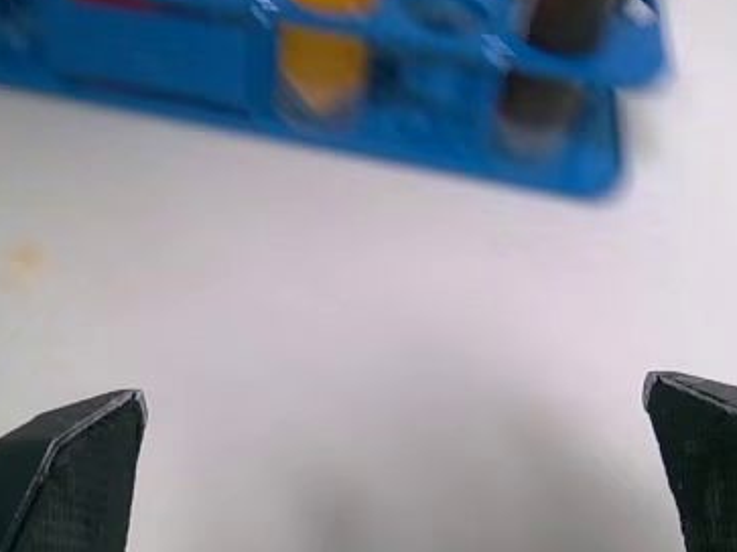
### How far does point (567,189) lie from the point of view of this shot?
about 27.1cm

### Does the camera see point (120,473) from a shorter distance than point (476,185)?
yep

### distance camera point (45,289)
about 21.7cm

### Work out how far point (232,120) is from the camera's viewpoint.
about 27.0cm

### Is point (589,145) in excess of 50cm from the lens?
nope

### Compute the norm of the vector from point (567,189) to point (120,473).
about 21.1cm

